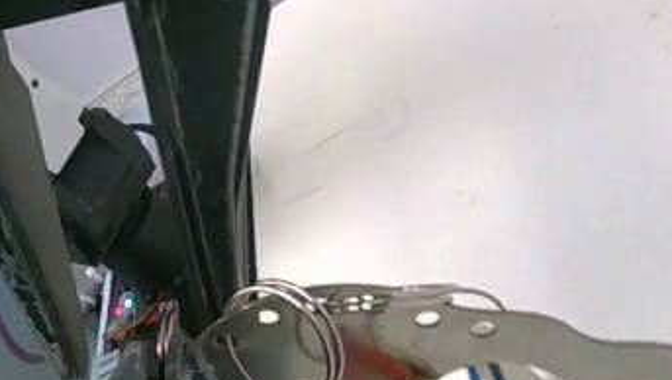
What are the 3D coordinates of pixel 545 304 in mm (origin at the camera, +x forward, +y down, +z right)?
(422, 55, 96)

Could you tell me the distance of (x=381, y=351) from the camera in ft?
0.551

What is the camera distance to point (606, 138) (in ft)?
1.527

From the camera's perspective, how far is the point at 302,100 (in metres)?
0.644

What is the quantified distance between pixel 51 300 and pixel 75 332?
14 mm

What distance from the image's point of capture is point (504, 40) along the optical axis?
0.559 m

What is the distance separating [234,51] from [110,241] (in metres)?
0.462

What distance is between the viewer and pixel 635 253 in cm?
41.4

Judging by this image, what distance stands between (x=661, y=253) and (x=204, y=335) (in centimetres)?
30.4

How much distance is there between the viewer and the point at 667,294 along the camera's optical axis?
1.290 feet

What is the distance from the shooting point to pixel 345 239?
0.525 meters

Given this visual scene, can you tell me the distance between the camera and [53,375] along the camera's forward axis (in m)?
0.613

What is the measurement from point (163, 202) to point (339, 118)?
0.450 ft

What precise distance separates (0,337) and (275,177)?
0.292 metres

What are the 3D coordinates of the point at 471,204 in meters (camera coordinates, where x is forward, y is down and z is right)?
(0.488, 0.009, 0.071)

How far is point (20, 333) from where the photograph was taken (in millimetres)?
676

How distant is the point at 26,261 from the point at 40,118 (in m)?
0.402

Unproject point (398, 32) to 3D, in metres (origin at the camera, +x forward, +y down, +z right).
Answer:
(0.628, -0.110, 0.040)
